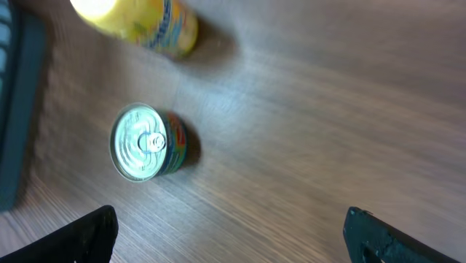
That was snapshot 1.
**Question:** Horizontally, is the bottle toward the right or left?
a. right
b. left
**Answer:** b. left

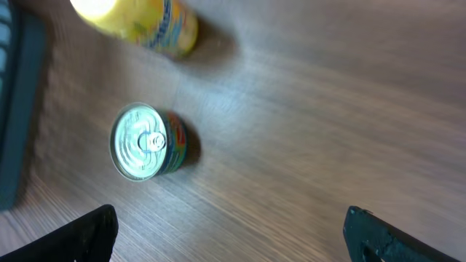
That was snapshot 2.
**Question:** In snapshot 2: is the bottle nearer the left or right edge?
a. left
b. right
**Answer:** a. left

